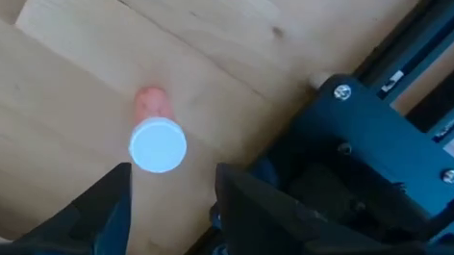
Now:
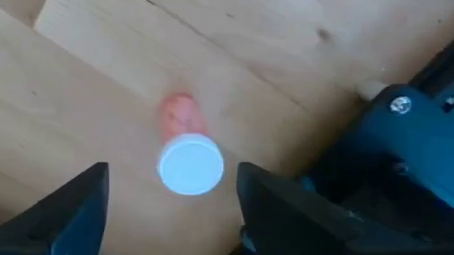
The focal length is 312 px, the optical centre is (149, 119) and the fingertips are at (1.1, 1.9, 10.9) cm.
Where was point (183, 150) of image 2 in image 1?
[150, 131]
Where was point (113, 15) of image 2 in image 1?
[89, 14]
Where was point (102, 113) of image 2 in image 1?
[80, 104]
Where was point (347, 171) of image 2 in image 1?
[300, 152]
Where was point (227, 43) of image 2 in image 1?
[193, 40]
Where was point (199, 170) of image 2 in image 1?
[165, 149]
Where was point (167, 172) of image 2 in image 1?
[137, 152]
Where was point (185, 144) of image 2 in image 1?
[151, 125]
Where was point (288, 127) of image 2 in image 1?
[248, 114]
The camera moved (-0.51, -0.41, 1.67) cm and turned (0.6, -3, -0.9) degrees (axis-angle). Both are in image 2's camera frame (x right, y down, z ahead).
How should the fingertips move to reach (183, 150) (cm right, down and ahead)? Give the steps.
Same point in image 1: (150, 131)
Lens distortion: small
Without the rotation = (150, 131) rotated by (-0.6, 3, 0.9) degrees = (166, 134)
Parallax in x = 166 − 183 = -17 px
Pixels from centre = 166 − 149 = 17 px
Depth = (focal length × move right − pixels from centre × move ahead) / parallax = (312 × (-0.51) − 17 × 1.67) / (-17) = (-159.12 − 28.39) / (-17) = -187.51 / (-17) = 11.0 cm
Right of the camera = (x − centre x) × depth / focal length = (183 − 149) × 11.0 / 312 = 1.2 cm
Down from the camera = (y − centre y) × depth / focal length = (150 − 119) × 11.0 / 312 = 1.1 cm
Offset = (right, down, depth) − fingertips = (1.2, 1.1, 11.0) − (1.1, 1.9, 10.9) = (0.1, -0.8, 0.1) cm
If I closed now, would that point be between the fingertips? yes
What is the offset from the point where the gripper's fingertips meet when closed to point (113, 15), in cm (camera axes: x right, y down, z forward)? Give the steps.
Same point in image 1: (89, 14)
Lens distortion: small
Without the rotation = (89, 14) rotated by (-0.6, 3, 0.9) degrees = (108, 18)
Parallax in x = 108 − 113 = -5 px, too small to triangulate
Estimated depth ≈ 15.1 cm
Right of the camera = (x − centre x) × depth / focal length = (113 − 149) × 15.1 / 312 = -1.7 cm
Down from the camera = (y − centre y) × depth / focal length = (15 − 119) × 15.1 / 312 = -5.0 cm
Offset = (right, down, depth) − fingertips = (-1.7, -5.0, 15.1) − (1.1, 1.9, 10.9) = (-2.8, -6.9, 4.2) cm
If I closed now, would that point be between the fingertips? no
